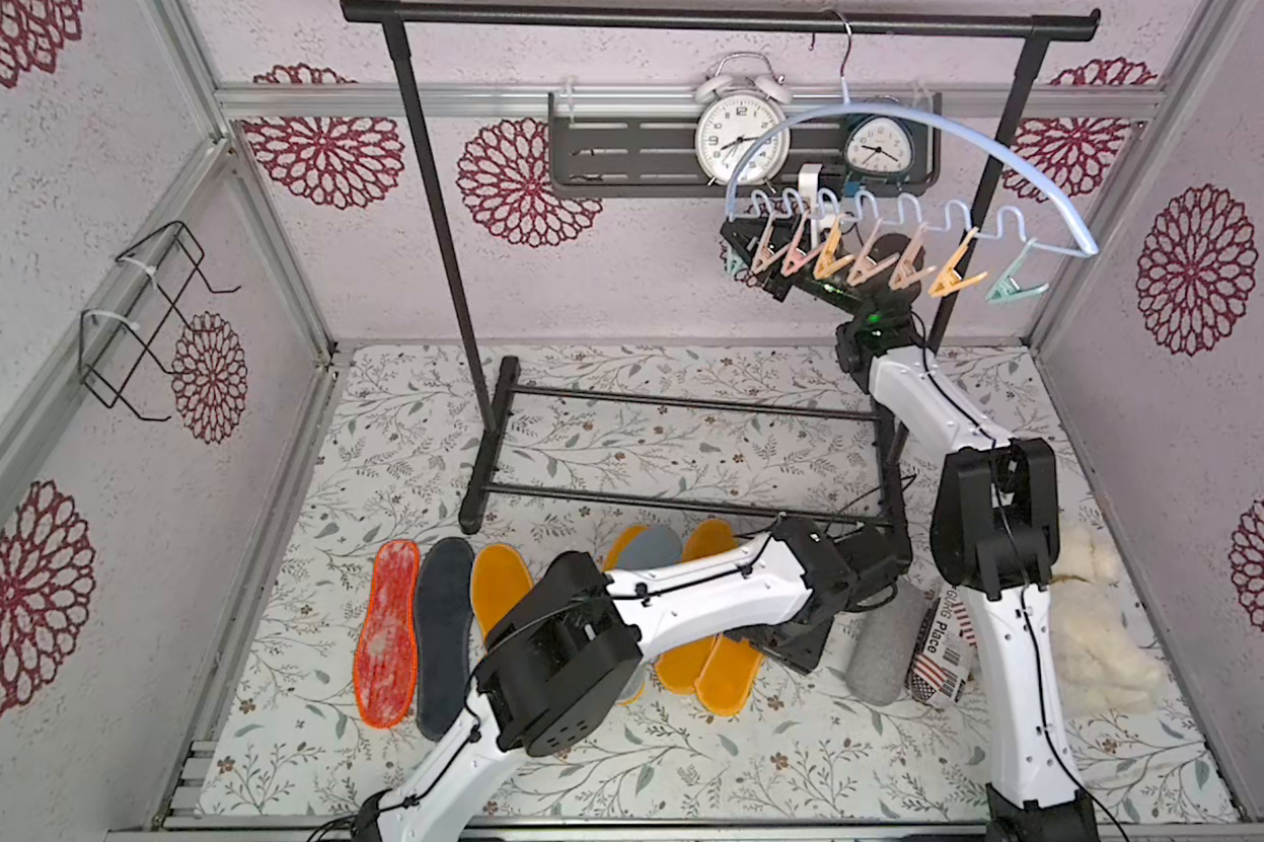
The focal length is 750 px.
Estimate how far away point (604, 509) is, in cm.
103.8
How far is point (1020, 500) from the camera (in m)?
0.693
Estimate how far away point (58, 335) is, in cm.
71.9
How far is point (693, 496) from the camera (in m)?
1.048
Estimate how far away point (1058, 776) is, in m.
0.660
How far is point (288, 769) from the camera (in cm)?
82.8
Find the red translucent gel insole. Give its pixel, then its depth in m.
(387, 648), 0.902 m
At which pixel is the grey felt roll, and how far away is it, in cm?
(881, 640), 88.3 cm
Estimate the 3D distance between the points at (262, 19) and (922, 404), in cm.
86.6
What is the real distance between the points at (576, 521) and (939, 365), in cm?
64.0
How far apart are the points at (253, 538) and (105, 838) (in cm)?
38.8
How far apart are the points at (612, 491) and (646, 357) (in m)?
0.265
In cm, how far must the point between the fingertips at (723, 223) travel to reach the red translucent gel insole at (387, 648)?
64.1
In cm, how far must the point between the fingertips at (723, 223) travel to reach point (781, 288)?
10.4
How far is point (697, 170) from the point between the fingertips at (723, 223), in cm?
11.1
